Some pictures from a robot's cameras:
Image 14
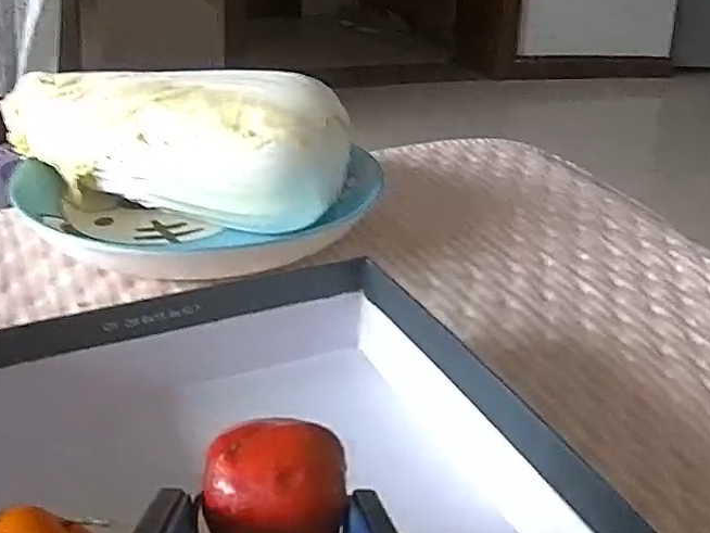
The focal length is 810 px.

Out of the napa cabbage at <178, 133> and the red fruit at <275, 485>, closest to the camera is the red fruit.
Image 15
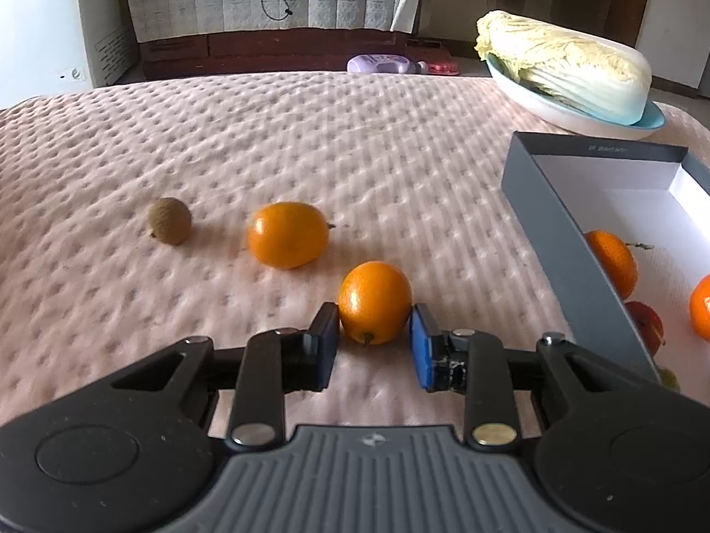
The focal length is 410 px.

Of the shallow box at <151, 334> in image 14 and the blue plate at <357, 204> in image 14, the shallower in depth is the shallow box.
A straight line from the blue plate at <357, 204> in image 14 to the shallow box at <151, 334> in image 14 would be 0.160 m long.
